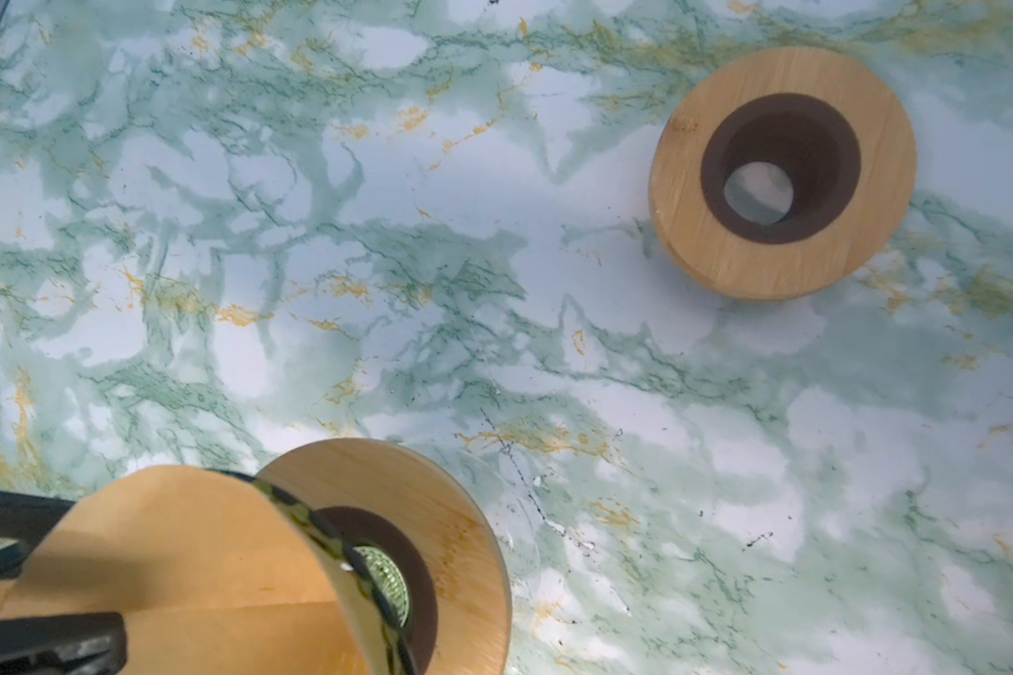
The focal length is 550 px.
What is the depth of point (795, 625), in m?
0.25
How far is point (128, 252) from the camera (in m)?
0.34
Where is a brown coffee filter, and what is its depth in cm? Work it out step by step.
Location: (799, 111)
Edge pixels: (706, 79), (857, 267)
Apparent size = √((857 − 706)² + (267 − 79)²) = 241 px
Real size ≈ 9.8 cm
Distance from the camera = focal length × real size / apparent size = 550 × 9.8 / 241 = 22.4 cm
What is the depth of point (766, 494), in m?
0.25
